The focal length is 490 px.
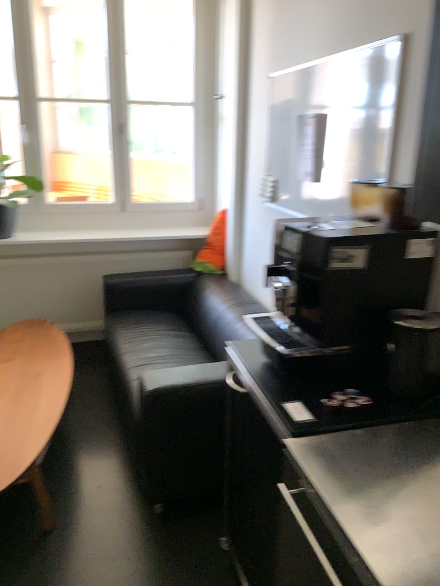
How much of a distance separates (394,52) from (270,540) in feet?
5.19

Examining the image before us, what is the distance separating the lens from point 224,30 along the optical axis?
3611 millimetres

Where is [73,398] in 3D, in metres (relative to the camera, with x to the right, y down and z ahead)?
(-0.91, 0.70, 3.07)

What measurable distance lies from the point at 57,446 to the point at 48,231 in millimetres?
1712

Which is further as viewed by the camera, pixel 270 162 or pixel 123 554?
pixel 270 162

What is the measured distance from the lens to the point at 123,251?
3777mm

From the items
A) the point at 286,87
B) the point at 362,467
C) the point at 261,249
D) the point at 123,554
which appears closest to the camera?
the point at 362,467

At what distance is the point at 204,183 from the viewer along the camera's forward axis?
388cm

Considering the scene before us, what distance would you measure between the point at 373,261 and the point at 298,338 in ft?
1.05

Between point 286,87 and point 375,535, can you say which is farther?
point 286,87

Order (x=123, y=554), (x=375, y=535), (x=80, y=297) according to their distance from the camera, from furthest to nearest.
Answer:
(x=80, y=297), (x=123, y=554), (x=375, y=535)

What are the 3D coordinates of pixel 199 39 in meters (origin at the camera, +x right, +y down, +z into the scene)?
(-0.15, -1.83, 3.61)

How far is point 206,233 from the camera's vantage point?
3.88m

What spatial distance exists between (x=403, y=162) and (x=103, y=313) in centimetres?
257

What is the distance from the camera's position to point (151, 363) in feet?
8.32

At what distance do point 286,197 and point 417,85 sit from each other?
136 centimetres

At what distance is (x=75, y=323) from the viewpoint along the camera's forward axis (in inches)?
148

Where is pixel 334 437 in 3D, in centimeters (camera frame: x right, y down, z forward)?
(28, 37, 119)

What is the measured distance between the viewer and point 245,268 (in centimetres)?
340

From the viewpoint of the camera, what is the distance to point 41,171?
3.53 meters

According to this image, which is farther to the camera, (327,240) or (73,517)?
(73,517)

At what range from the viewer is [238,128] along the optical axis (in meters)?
3.37

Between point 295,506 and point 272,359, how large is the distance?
508mm
